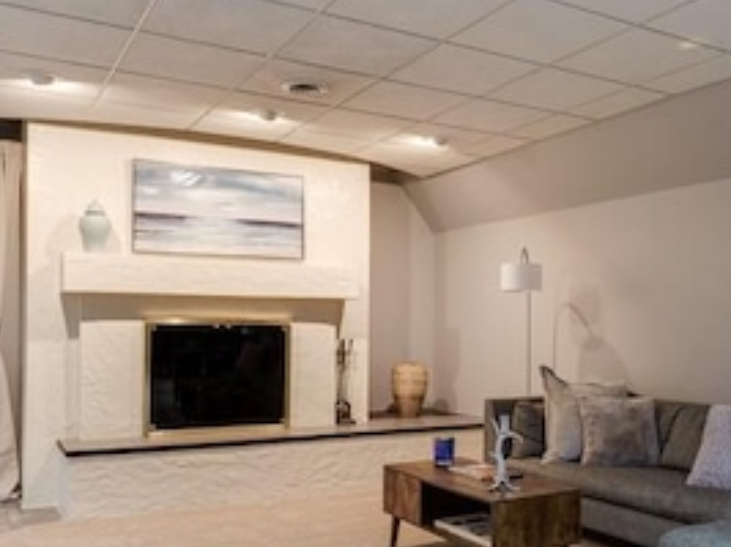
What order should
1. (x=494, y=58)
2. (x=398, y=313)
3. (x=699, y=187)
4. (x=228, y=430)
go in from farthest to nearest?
1. (x=398, y=313)
2. (x=228, y=430)
3. (x=699, y=187)
4. (x=494, y=58)

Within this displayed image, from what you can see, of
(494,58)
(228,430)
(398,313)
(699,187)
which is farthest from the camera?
(398,313)

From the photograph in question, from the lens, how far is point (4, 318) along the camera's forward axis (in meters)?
6.05

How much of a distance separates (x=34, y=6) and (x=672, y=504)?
3.68 metres

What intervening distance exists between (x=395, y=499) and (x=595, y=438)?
4.23ft

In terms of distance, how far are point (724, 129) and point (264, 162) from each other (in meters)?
3.36

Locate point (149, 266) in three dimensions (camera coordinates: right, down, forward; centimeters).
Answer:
(-146, -3, 570)

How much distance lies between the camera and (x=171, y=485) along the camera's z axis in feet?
17.5

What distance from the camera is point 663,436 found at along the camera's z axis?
4.67m

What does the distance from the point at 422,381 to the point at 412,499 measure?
2.76 metres

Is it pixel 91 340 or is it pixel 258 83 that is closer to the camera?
pixel 258 83

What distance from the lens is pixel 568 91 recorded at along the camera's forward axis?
4.52m

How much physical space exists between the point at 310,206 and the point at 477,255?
1.56 meters

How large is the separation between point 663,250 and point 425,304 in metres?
2.79

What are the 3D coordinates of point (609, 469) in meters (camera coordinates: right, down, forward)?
(1.42, 1.14, 4.45)

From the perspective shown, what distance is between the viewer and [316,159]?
6495 mm

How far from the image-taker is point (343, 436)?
595 centimetres

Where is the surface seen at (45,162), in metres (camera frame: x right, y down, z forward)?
(-2.13, -0.73, 5.71)

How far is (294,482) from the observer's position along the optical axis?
18.7 feet

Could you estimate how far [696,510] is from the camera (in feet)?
12.0

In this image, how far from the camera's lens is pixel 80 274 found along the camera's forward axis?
18.0 ft

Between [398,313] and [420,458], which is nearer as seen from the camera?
[420,458]

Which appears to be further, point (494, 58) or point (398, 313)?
point (398, 313)
